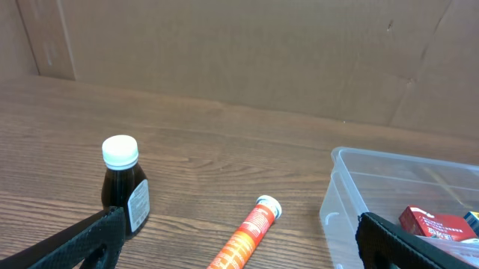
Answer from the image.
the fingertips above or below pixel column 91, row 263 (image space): above
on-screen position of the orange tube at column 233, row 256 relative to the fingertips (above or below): below
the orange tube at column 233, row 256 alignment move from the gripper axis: 6 mm left and 131 mm down
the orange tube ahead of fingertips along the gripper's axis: 84 mm
